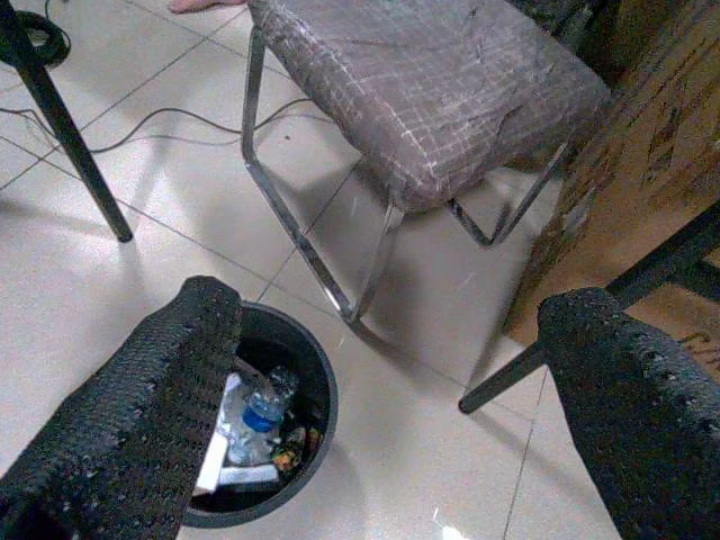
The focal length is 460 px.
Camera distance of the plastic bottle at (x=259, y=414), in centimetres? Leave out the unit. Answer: 59.4
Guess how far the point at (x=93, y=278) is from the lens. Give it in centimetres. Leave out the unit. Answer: 79.6
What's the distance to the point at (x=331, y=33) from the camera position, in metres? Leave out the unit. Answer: 0.585
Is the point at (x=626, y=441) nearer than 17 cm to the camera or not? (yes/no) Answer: Yes.
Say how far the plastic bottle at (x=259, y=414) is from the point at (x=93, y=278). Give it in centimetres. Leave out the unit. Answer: 42.9
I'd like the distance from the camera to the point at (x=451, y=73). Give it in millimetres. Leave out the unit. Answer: 578
